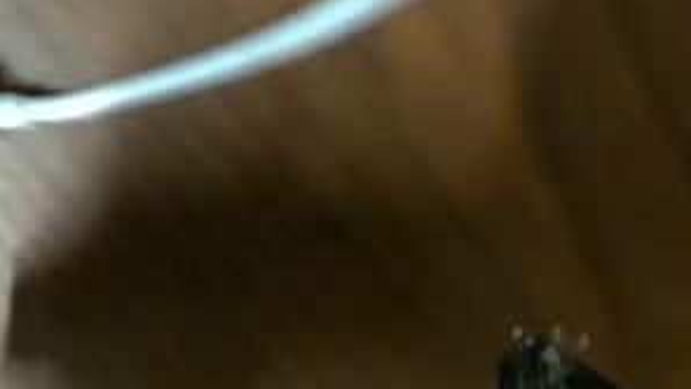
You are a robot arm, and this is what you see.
I'd like to know which is nearer the camera: the spot at pixel (654, 92) or the spot at pixel (558, 373).
spot at pixel (558, 373)

I'd like to know which is nearer the camera: the spot at pixel (650, 275) or the spot at pixel (45, 92).
spot at pixel (45, 92)

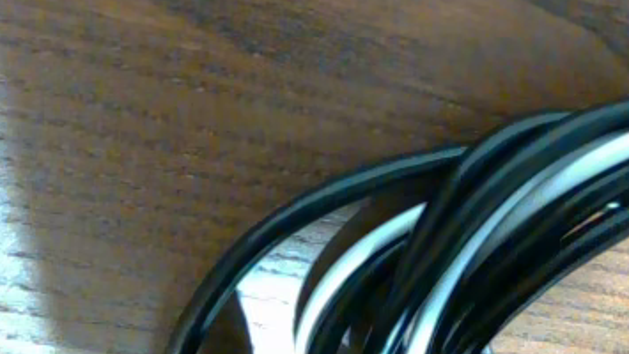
I'd like to know which is nearer the camera: the spot at pixel (520, 319) or the spot at pixel (105, 92).
spot at pixel (105, 92)

